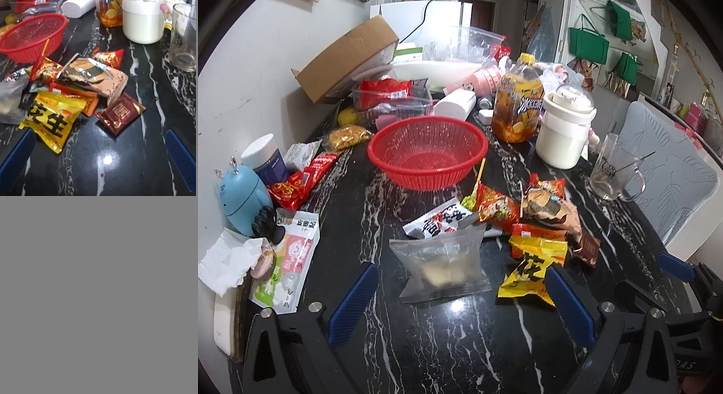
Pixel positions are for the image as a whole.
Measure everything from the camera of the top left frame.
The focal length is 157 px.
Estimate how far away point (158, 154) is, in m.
0.170
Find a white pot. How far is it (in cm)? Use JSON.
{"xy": [142, 10], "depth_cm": 26.9}
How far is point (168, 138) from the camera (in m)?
0.101
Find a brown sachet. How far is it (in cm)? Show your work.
Location: (120, 112)
Edge pixels: (112, 104), (130, 123)
Apparent size = √((130 - 112)² + (123 - 104)²) = 26 px
Physical size ≈ 3.6 cm
Depth = focal length · physical size / apparent size = 157 · 3.6 / 26 = 21.7 cm
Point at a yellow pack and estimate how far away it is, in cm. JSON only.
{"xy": [53, 119], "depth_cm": 18.6}
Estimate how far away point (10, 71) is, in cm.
31.6
